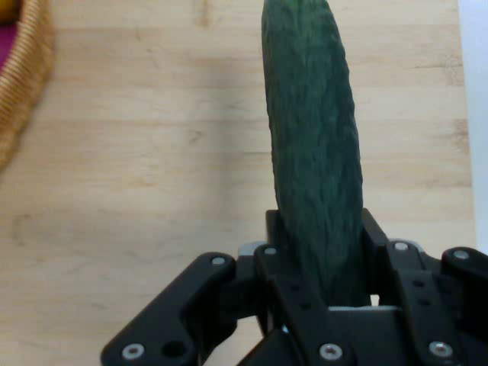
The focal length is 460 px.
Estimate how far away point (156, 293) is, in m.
0.30
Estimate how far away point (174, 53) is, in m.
0.34
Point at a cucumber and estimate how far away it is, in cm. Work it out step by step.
Position in the image: (317, 173)
Endpoints: (272, 156), (359, 148)
Size in pixels = √((359 - 272)² + (156 - 148)²) = 87 px
Physical size ≈ 3.2 cm
Distance = focal length · physical size / size in pixels = 460 · 3.2 / 87 = 16.9 cm
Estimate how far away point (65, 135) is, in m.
0.33
